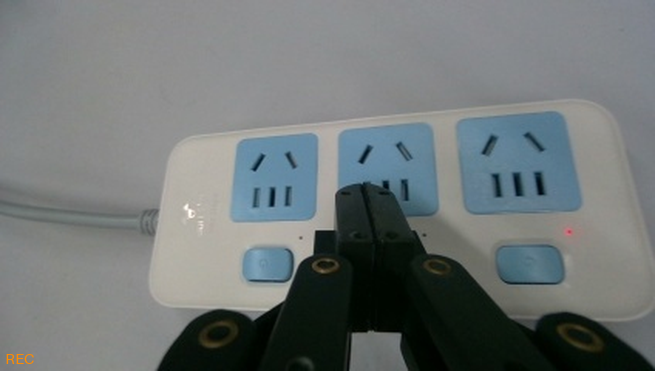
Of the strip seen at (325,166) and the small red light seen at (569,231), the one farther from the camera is the strip.
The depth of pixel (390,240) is 7.2 cm.
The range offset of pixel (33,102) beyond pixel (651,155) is 9.5 cm.
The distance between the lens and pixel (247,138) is 13.6 cm.
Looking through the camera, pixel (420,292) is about 6.2 cm away.
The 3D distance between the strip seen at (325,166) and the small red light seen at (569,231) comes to 8.0 cm.
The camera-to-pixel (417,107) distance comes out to 15.4 cm.
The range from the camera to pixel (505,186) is 10.7 cm.
